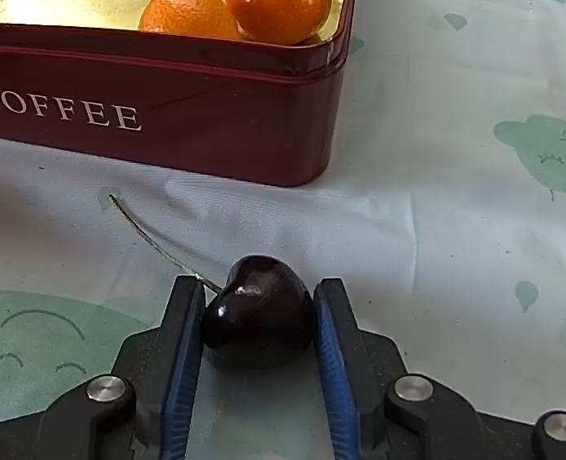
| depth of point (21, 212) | 14.3 cm |
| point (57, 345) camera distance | 12.3 cm |
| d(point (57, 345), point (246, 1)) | 13.3 cm |
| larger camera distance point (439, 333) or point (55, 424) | Point (439, 333) |
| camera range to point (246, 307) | 11.1 cm |
